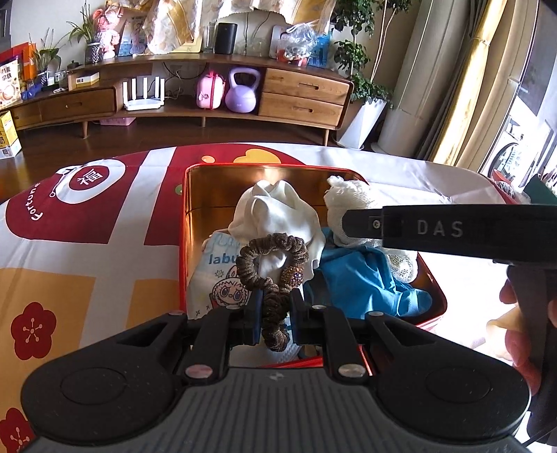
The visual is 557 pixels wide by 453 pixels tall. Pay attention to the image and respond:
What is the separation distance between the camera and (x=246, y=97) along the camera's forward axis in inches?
51.72

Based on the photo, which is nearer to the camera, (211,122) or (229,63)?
(229,63)

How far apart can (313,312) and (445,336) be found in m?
0.205

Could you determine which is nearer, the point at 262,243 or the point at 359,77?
the point at 262,243

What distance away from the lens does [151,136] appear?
1359 millimetres

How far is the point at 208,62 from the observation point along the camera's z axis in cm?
115.4

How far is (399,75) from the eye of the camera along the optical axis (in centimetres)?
139.7

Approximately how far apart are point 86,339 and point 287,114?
1.494 metres

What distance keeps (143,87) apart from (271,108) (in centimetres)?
81.2

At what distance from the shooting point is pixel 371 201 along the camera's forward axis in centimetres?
17.8

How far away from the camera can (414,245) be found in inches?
4.43

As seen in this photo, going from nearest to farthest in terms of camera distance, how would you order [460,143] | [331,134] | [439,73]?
[439,73], [460,143], [331,134]

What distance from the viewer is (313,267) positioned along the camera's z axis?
18.6 cm

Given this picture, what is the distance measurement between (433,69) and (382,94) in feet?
1.338

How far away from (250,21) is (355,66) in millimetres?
730

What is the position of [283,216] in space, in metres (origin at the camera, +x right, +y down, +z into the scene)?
(0.006, -0.010, 0.179)

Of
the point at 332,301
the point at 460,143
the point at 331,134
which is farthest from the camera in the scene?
the point at 331,134

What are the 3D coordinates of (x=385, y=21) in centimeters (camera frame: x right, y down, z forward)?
(68.6, -131.6, 111.5)

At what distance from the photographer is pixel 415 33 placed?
113.7 cm

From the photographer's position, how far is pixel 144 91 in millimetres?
1283

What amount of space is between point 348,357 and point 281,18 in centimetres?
179.9

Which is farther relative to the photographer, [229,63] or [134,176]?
[229,63]

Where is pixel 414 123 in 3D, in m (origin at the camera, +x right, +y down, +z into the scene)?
(0.927, -0.719, 1.451)
